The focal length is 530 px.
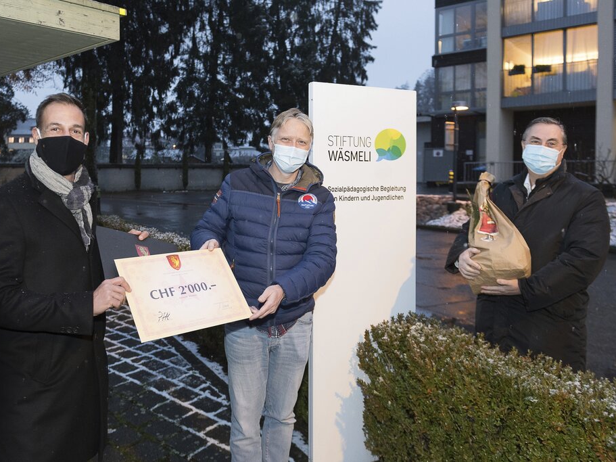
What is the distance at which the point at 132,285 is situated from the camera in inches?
94.4

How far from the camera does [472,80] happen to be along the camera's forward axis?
104 feet

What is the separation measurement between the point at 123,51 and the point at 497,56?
65.6 ft

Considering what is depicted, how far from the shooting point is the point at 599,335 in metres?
7.05

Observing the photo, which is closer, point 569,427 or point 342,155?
point 569,427

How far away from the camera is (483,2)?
101 feet

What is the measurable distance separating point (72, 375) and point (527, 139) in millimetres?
2810

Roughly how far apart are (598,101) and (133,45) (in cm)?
2457

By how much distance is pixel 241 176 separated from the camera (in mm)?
2956

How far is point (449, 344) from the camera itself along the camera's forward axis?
9.26 feet

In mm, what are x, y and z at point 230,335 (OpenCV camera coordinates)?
(-433, 589, 2984)

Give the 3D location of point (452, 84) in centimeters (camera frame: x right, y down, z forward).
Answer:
(904, -916, 3295)

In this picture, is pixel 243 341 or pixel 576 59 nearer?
pixel 243 341

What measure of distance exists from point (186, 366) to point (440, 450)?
11.6 feet

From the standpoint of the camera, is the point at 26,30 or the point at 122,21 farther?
the point at 122,21

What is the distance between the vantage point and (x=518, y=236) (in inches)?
113

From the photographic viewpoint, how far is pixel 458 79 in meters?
32.6

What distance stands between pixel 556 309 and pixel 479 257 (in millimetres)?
530

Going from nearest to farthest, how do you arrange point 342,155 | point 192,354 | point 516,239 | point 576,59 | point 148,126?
1. point 516,239
2. point 342,155
3. point 192,354
4. point 576,59
5. point 148,126

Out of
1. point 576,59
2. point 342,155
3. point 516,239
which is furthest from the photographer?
point 576,59

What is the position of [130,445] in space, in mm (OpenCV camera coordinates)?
(-1326, 1605, 3981)

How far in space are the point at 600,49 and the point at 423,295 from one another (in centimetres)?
2098

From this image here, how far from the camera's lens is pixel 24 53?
376 cm
